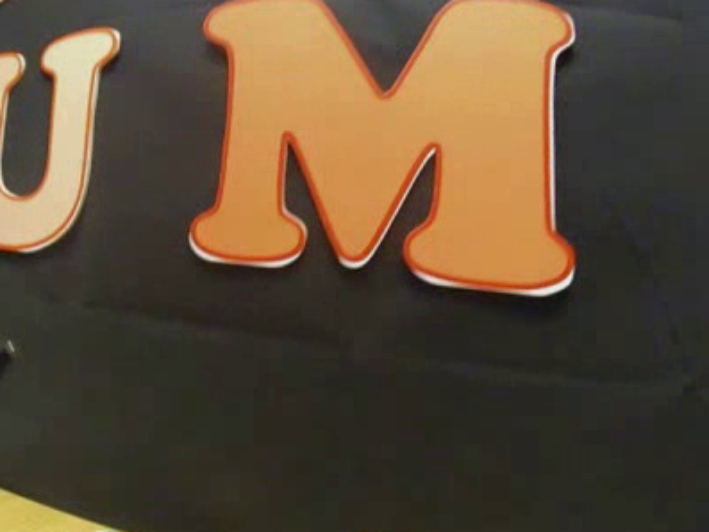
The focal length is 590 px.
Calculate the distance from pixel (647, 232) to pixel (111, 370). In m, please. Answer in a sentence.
The 3D distance between pixel (647, 232) and pixel (111, 370) comes to 0.567 meters.
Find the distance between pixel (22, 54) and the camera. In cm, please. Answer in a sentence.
From the lens, pixel (22, 54) is about 62.9 centimeters away.
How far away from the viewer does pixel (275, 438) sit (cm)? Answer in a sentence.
The distance from the camera to pixel (275, 438) is 54.5 centimeters.
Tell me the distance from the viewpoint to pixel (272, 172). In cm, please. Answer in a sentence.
The distance from the camera to pixel (272, 172) is 53.0 centimeters.
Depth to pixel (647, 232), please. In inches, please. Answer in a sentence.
Pixel (647, 232) sits 17.9 inches from the camera.
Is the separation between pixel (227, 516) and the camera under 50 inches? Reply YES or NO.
YES.
